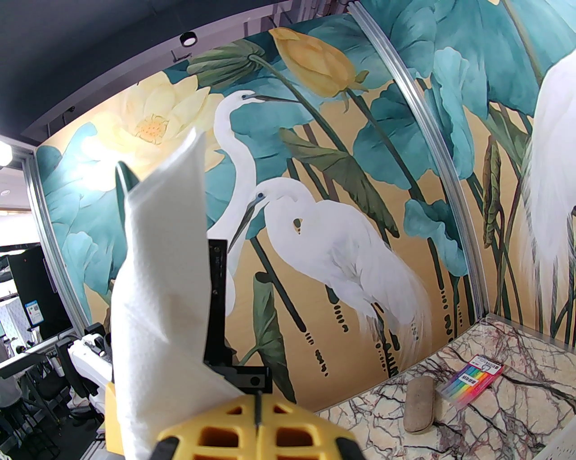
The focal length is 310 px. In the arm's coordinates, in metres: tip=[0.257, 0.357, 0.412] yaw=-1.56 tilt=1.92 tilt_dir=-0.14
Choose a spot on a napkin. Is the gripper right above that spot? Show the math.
Napkin: pixel (160, 296)
Going straight down, the gripper lands at: (266, 382)
Error right in the picture ≈ -0.014 m
Error up in the picture ≈ -0.009 m (as if seen from straight overhead; perspective puts the point's pixel above the landing spot)
Picture right, in the arm's axes = (cos(yaw), sin(yaw)) = (cos(-1.56), sin(-1.56)) = (0.011, -1.000)
Picture up, in the arm's axes = (-sin(yaw), cos(yaw)) = (1.000, 0.011)
Move = error right × picture right + error up × picture up = -0.014 × (0.011, -1.000) + (-0.009) × (1.000, 0.011) = (-0.009, 0.014) m
New position = tip + move = (0.257, 0.357) + (-0.009, 0.014) = (0.248, 0.371) m
Length of the move = √((-0.009)² + 0.014²) = 0.017 m
Lined up (within 0.02 m)? 0.017 < 0.02, so yes
